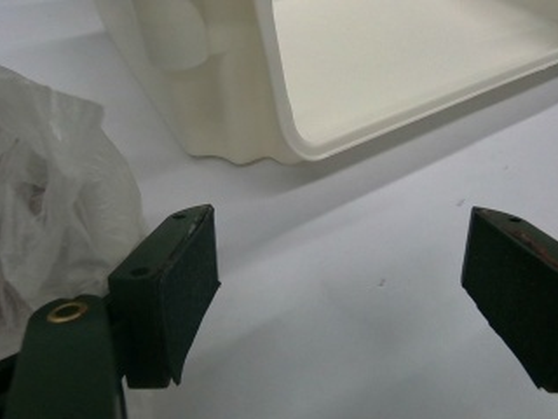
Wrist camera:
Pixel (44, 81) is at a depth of 207 millimeters.
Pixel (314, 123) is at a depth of 185 millimeters.
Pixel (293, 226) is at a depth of 144 millimeters.
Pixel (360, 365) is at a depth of 110 millimeters.
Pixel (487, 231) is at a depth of 85 millimeters.
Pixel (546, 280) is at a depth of 67 millimeters.
